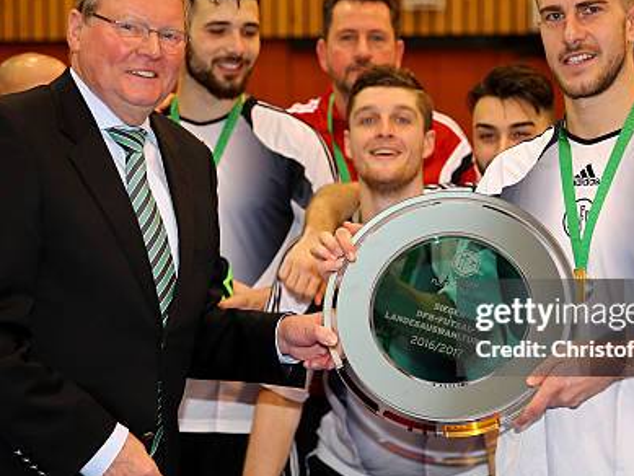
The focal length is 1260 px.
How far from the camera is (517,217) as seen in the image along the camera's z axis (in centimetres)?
286

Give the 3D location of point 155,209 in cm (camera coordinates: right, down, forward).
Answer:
(-36, -6, 284)

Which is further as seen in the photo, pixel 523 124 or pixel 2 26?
pixel 2 26

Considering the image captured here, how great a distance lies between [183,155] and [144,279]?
0.44 meters

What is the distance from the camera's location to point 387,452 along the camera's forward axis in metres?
3.82

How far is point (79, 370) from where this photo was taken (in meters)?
2.68

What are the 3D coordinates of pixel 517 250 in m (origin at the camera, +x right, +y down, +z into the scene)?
(0.46, 0.03, 2.88)

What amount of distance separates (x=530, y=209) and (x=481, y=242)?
0.70 feet

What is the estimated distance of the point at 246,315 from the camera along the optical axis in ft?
10.2

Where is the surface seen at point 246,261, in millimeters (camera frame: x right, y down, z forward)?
(-254, 86, 4590)

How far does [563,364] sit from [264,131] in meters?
2.21

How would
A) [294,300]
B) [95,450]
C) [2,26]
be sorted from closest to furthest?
1. [95,450]
2. [294,300]
3. [2,26]

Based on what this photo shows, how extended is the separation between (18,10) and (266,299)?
5525 millimetres

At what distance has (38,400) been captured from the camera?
255 centimetres

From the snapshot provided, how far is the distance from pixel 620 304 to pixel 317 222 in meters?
1.27

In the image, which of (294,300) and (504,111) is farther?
(504,111)

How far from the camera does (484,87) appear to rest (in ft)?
15.2

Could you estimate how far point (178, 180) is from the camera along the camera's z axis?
9.69 feet

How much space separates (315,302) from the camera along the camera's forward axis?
3.65 meters

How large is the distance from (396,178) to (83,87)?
4.32 ft

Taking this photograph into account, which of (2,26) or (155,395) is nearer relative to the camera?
(155,395)

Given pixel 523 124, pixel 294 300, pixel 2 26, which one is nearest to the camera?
pixel 294 300

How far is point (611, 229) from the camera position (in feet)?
9.60
